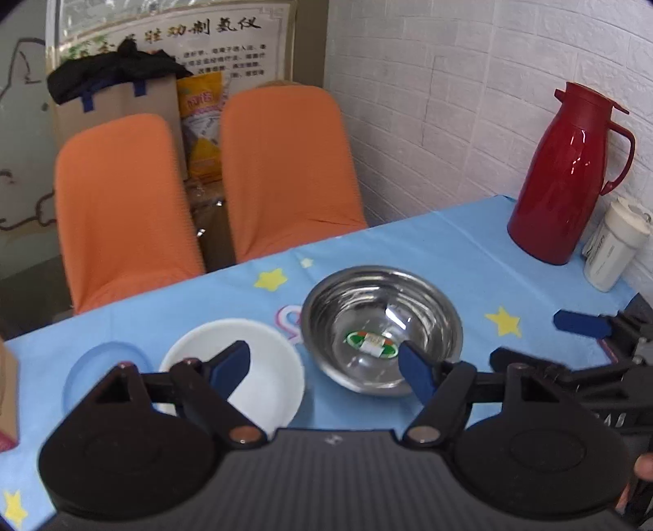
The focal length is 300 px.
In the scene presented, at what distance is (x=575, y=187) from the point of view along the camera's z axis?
339 mm

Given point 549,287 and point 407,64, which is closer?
point 549,287

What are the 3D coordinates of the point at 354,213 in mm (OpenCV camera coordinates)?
(51, -173, 886)

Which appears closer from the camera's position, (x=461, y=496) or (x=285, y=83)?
(x=461, y=496)

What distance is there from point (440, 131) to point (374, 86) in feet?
1.04

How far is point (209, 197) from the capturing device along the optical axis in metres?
0.91

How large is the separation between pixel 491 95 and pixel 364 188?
1.970 feet

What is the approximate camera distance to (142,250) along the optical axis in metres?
0.62

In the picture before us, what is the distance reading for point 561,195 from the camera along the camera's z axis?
35.8 cm

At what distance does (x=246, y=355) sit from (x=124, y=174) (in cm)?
65.3

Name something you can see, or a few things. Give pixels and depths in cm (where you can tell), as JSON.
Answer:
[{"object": "white cup", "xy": [612, 244]}, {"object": "red thermos", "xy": [567, 175], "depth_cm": 33.9}, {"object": "steel bowl", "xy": [383, 326], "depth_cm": 29.4}, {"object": "blue bowl", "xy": [87, 375], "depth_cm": 19.6}, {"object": "white bowl", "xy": [261, 367], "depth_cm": 24.9}]

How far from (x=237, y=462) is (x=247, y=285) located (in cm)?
30.1

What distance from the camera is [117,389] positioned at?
7.3 centimetres

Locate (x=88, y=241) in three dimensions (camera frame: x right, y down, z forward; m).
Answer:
(-0.594, -0.074, 0.544)

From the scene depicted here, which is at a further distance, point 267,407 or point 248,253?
point 248,253

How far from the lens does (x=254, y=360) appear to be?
0.25 meters

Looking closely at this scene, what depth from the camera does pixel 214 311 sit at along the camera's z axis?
0.30m

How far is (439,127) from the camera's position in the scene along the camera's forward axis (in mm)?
673
